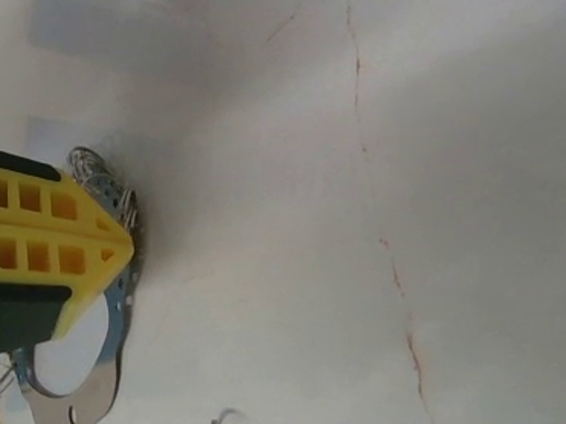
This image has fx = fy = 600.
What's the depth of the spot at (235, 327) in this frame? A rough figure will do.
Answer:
It's 0.19 m away.
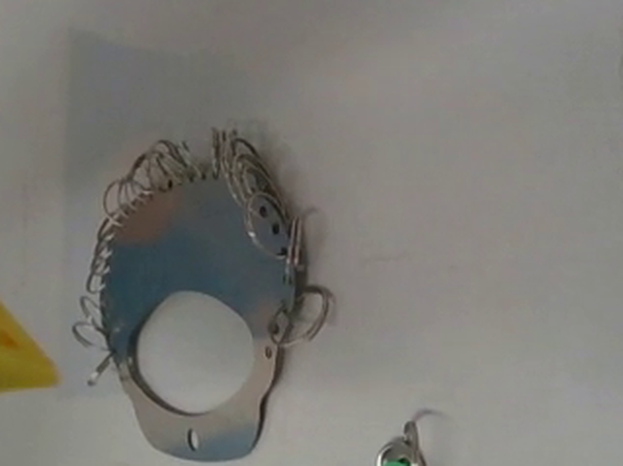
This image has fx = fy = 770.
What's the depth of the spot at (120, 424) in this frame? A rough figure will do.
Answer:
It's 0.38 m away.
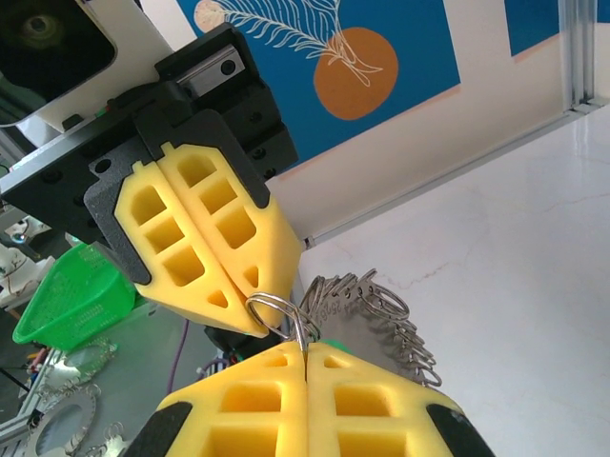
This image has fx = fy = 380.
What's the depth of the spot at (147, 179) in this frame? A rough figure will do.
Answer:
It's 0.12 m away.
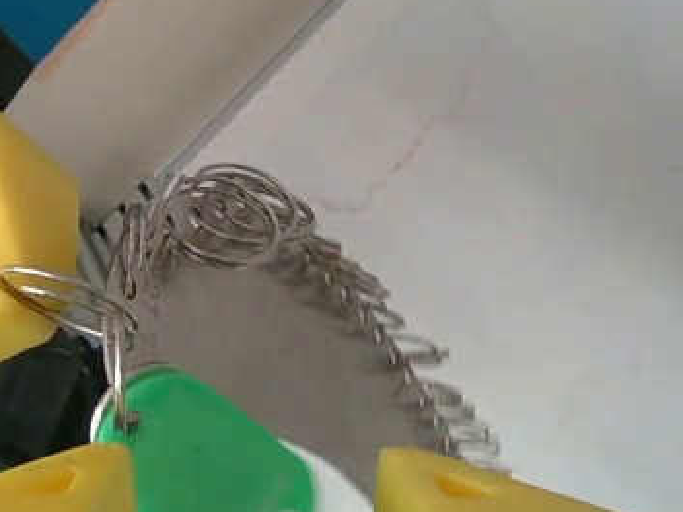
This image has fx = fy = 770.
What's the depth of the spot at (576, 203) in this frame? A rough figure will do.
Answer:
It's 0.45 m away.
